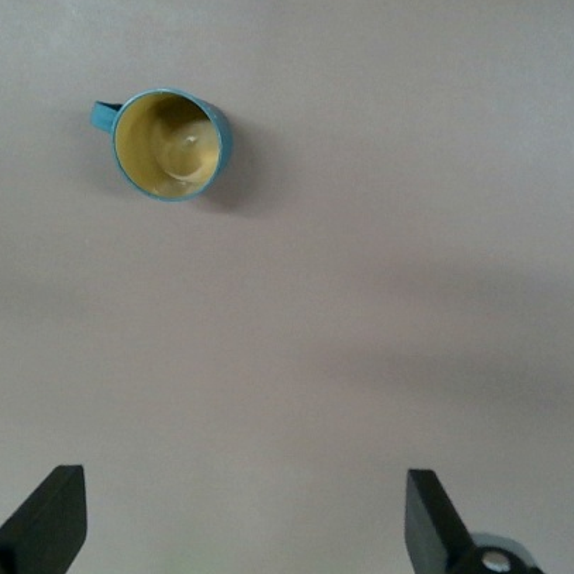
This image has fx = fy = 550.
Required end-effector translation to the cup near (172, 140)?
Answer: 3.5 in left, 5.9 in up, 13.7 in forward
